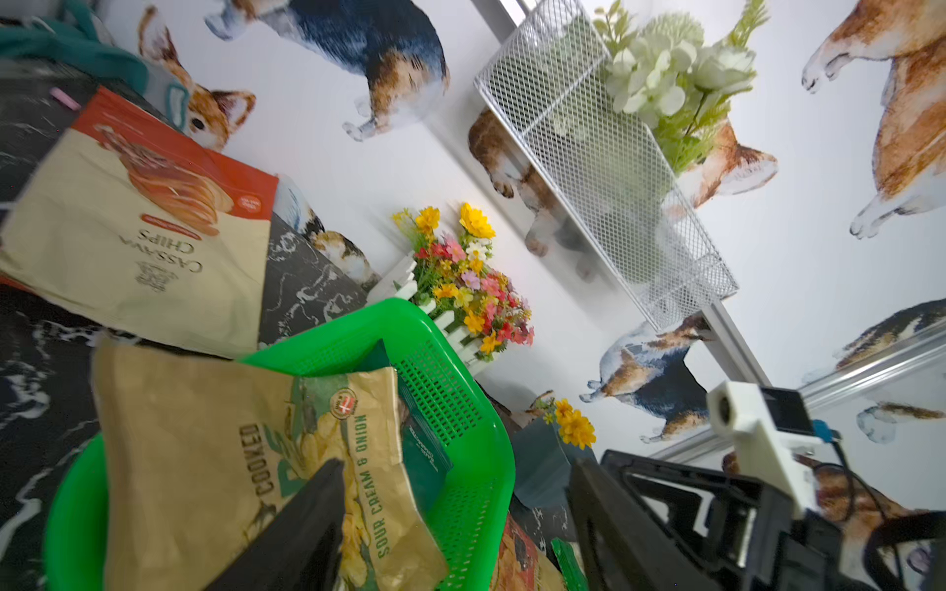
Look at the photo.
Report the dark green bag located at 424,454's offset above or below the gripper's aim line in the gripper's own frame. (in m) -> 0.281 m down
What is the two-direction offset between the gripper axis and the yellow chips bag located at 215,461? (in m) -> 0.150 m to the left, 0.090 m down
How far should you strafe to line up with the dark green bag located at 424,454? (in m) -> 0.049 m to the left
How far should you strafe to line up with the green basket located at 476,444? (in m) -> 0.019 m to the right
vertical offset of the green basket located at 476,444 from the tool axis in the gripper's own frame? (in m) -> 0.305 m down
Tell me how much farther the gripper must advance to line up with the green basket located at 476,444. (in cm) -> 26.0 cm
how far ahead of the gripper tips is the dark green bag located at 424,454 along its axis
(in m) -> 0.226 m
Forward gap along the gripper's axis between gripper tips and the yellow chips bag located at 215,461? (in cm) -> 7.2 cm
